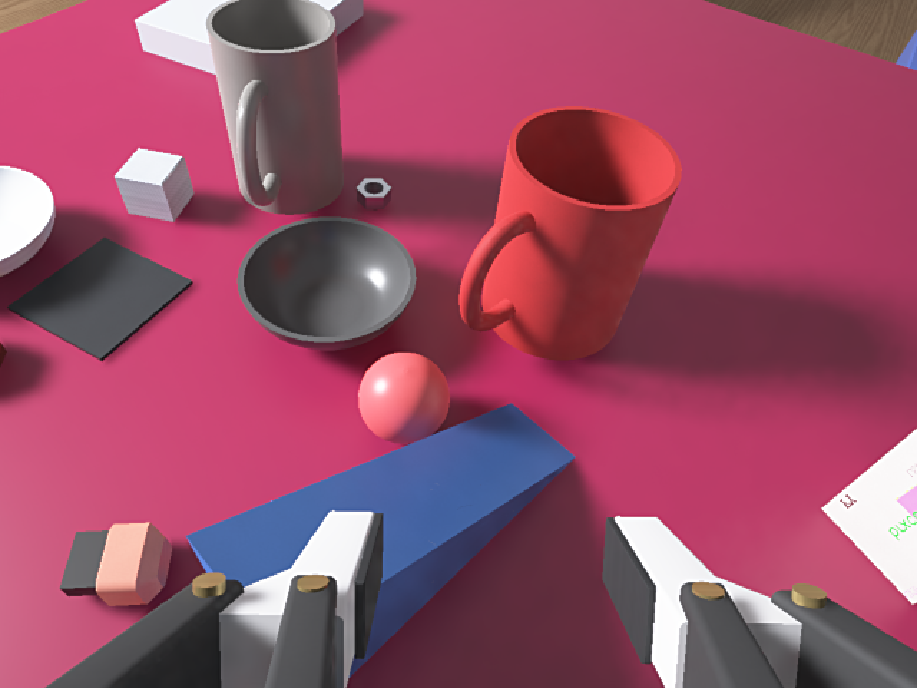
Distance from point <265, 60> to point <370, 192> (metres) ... 0.114 m
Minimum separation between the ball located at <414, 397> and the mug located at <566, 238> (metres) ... 0.026 m
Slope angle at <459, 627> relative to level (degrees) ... 0 degrees
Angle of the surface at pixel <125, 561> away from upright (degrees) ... 90 degrees
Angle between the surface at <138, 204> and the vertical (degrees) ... 0 degrees
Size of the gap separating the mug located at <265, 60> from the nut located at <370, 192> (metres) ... 0.013 m
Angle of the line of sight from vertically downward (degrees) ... 40 degrees
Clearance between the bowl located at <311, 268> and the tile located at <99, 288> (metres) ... 0.042 m
